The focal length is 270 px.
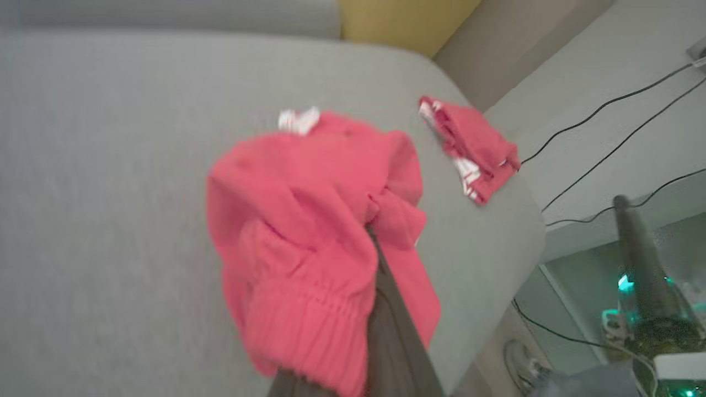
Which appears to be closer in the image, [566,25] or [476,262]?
[476,262]

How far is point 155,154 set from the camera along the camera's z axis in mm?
224

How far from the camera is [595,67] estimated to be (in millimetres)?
737

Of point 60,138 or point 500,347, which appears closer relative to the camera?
point 60,138

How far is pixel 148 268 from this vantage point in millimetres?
185

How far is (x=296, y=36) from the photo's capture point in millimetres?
550

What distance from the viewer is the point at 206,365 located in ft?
0.586

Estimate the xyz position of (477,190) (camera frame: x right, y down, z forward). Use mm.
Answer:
(197, -32, 422)

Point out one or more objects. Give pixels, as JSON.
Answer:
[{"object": "cloth", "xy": [298, 220]}]

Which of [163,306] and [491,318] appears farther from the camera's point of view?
[491,318]

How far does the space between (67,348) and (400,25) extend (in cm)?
74.3

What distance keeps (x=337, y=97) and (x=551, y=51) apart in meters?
0.786

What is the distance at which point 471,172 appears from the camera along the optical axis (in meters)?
0.431

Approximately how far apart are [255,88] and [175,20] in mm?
236

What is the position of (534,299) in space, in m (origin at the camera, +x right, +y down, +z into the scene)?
(0.612, 0.298, 0.888)

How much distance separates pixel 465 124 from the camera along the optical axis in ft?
1.371

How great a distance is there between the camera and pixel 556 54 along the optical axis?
80.6cm

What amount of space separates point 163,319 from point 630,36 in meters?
1.135
